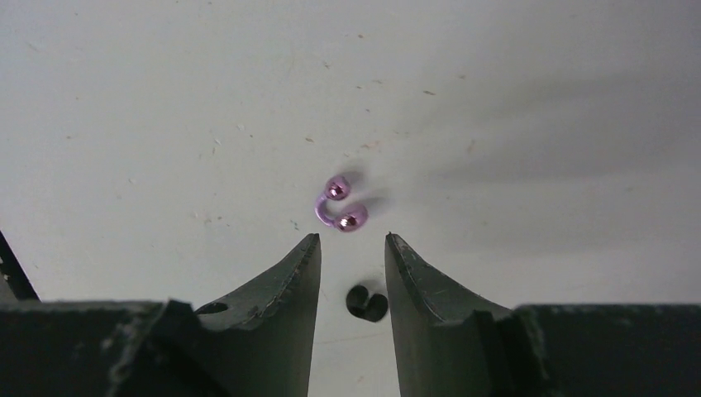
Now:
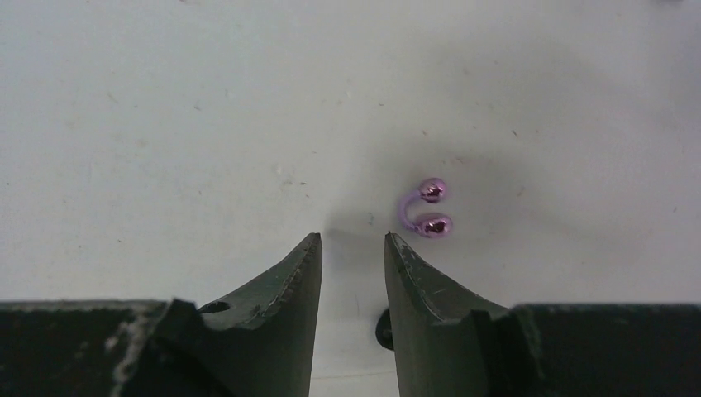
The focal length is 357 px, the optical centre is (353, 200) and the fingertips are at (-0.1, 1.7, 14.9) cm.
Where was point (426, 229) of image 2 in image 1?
[337, 226]
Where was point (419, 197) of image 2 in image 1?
[328, 197]
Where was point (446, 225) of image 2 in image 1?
[357, 218]
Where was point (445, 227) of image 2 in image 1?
[357, 220]
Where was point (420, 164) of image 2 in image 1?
[314, 169]
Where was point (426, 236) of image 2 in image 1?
[343, 230]
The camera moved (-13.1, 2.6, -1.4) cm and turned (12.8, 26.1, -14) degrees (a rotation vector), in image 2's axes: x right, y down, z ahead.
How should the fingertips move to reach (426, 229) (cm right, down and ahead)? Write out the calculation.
Match in image 1: (337, 226)
Lens distortion: small
With the camera's turn undone = (337, 226) rotated by (-12.8, -26.1, 14) degrees = (135, 291)
Shift in x = 135 - 426 = -291 px
Pixels from centre = 135 - 353 = -218 px
Depth = (focal length * move right - pixels from centre * move ahead) / shift = (357 * (-13.1) - (-218) * (-1.4)) / (-291) = (-4676.7 - 305.2) / (-291) = -4981.9 / (-291) = 17.1 cm
Right of the camera = (x - centre x) * depth / focal length = (426 - 353) * 17.1 / 357 = 3.5 cm
Down from the camera = (y - centre y) * depth / focal length = (229 - 200) * 17.1 / 357 = 1.4 cm
From the fingertips = (right, down, depth) - fingertips = (3.5, 1.4, 17.1) - (-0.1, 1.7, 14.9) = (3.6, -0.3, 2.2) cm
Between the fingers? no
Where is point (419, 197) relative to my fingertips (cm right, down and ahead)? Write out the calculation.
Match in image 1: (328, 197)
Lens distortion: small
With the camera's turn undone = (328, 197) rotated by (-12.8, -26.1, 14) degrees = (135, 255)
Shift in x = 135 - 419 = -284 px
Pixels from centre = 135 - 353 = -218 px
Depth = (focal length * move right - pixels from centre * move ahead) / shift = (357 * (-13.1) - (-218) * (-1.4)) / (-284) = (-4676.7 - 305.2) / (-284) = -4981.9 / (-284) = 17.5 cm
Right of the camera = (x - centre x) * depth / focal length = (419 - 353) * 17.5 / 357 = 3.2 cm
Down from the camera = (y - centre y) * depth / focal length = (197 - 200) * 17.5 / 357 = -0.1 cm
From the fingertips = (right, down, depth) - fingertips = (3.2, -0.1, 17.5) - (-0.1, 1.7, 14.9) = (3.3, -1.8, 2.6) cm
Between the fingers? no
